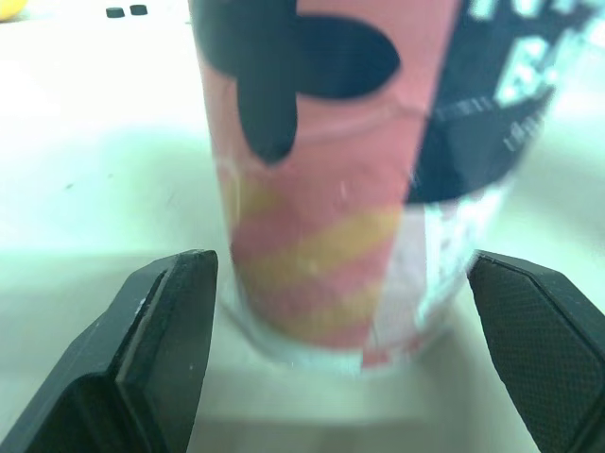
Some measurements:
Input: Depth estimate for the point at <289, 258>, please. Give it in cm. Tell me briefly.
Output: The point at <289, 258> is at a depth of 7.0 centimeters.
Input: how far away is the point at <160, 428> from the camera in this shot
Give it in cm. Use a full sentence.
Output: The range from the camera to the point at <160, 428> is 6.1 centimeters.
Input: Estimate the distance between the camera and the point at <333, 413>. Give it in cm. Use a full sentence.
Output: In this image, the depth of the point at <333, 413> is roughly 8.4 centimeters.
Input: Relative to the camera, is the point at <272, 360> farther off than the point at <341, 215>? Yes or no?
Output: yes
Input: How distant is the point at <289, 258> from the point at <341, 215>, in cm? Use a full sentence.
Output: The actual distance between the point at <341, 215> and the point at <289, 258> is close to 1.4 centimeters.
